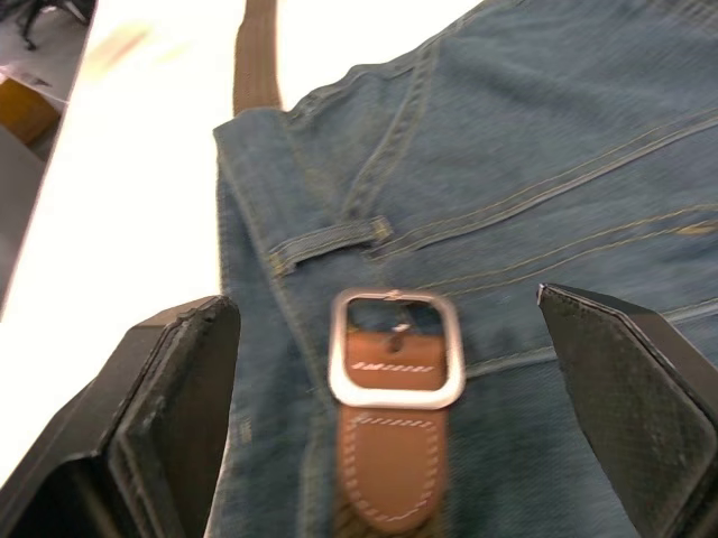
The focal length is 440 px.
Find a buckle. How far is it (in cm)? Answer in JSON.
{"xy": [352, 395], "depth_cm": 12.0}
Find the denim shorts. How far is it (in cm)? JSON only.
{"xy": [534, 148], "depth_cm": 19.1}
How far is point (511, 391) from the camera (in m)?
0.13
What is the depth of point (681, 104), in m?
0.19
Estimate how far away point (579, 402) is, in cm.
8.8
